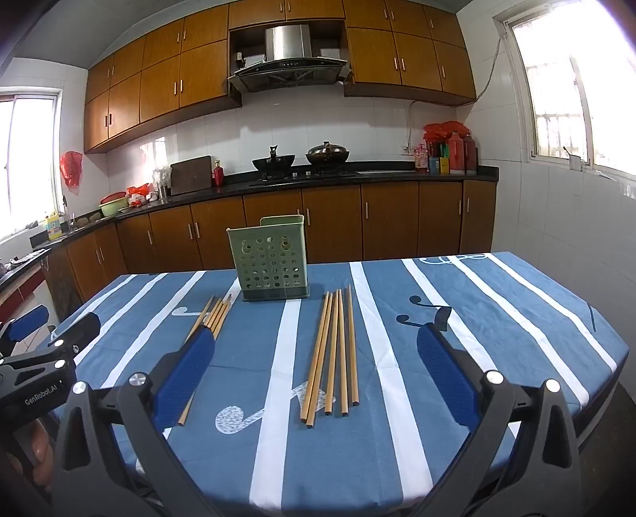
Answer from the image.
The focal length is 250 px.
The real width of the green perforated utensil holder is roughly 0.131 m.
Along the camera's viewing axis, the wooden chopstick at [323, 315] is 0.389 m out.
From the lens, the green perforated utensil holder is about 0.426 m away.
